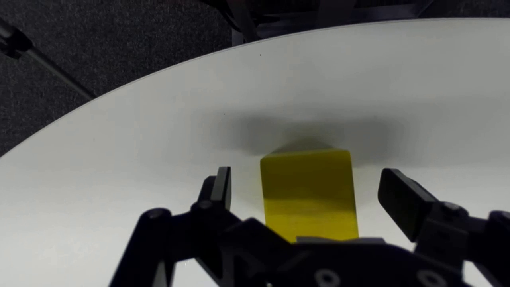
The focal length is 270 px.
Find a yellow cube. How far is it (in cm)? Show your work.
Location: (310, 191)
Edges: (263, 199), (354, 191)
Size in pixels = √((354 - 263)² + (199 - 191)²) = 91 px
True size ≈ 5.0 cm
Depth = focal length · true size / size in pixels = 270 · 5.0 / 91 = 14.8 cm
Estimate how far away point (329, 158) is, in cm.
15.3
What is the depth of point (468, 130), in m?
0.184
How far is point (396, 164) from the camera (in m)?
0.191
